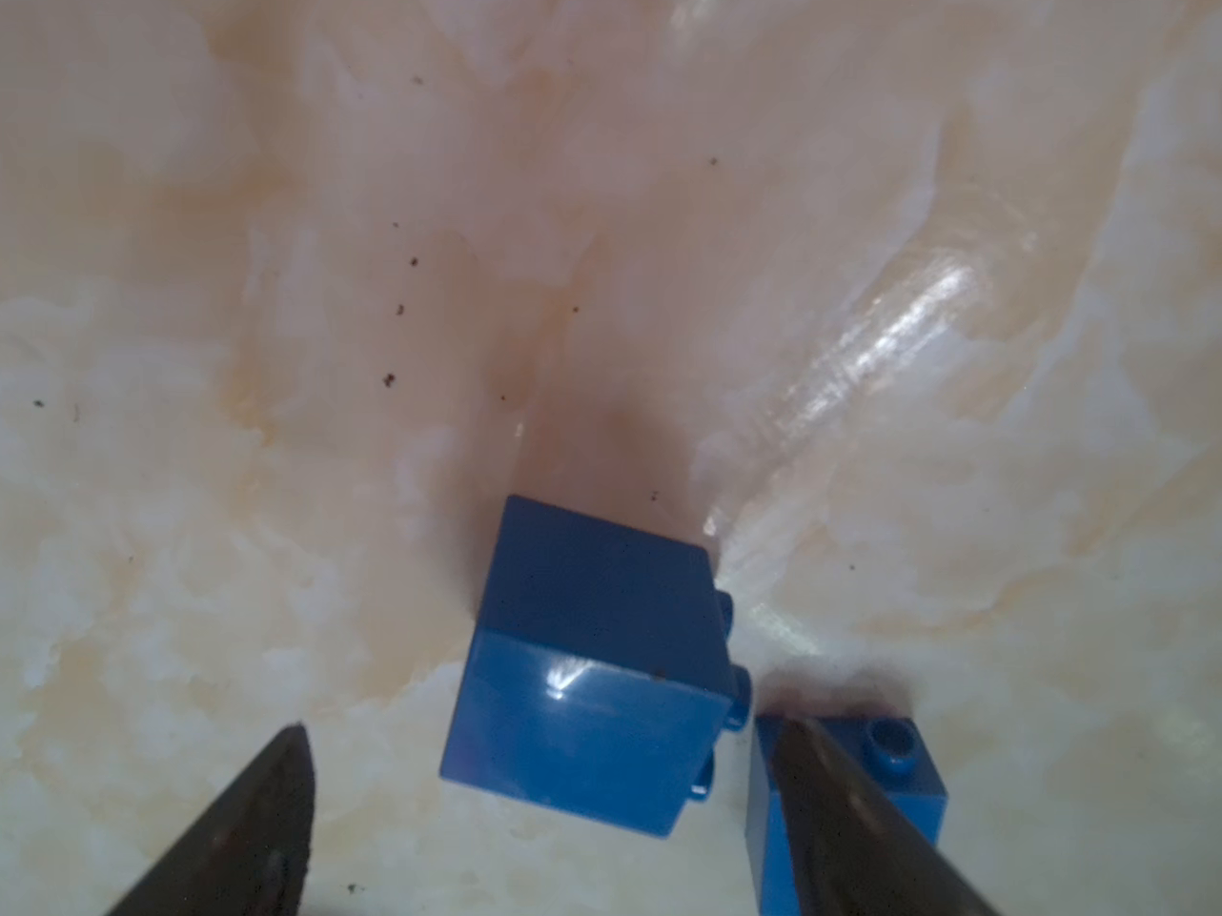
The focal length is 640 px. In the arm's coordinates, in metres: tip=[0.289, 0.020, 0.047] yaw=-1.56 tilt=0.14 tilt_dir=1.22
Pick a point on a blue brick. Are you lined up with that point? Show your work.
Blue brick: pixel (596, 671)
Going straight down, the gripper lands at: (539, 738)
Offset right in the image ≈ 0.008 m
Offset up in the image ≈ 0.013 m
Image right, in the arm's axes = (cos(yaw), sin(yaw)) = (cos(-1.56), sin(-1.56)) = (0.011, -1.000)
Image up, in the arm's axes = (-sin(yaw), cos(yaw)) = (1.000, 0.011)
Move = offset right * image right + offset up * image up = 0.008 * (0.011, -1.000) + 0.013 * (1.000, 0.011) = (0.013, -0.008) m
Target = tip + move = (0.289, 0.020) + (0.013, -0.008) = (0.302, 0.012) m
Distance to move = sqrt(0.013^2 + (-0.008)^2) = 0.015 m
Lined up (within 0.02 m)? 0.015 < 0.02, so yes
